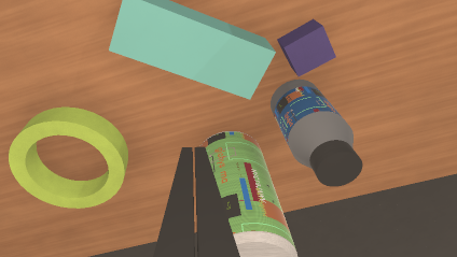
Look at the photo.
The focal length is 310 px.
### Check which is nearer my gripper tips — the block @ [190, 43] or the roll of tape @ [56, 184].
The block

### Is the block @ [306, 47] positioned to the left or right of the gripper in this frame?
Right

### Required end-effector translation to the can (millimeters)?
42 mm to the right, 100 mm down, 70 mm forward

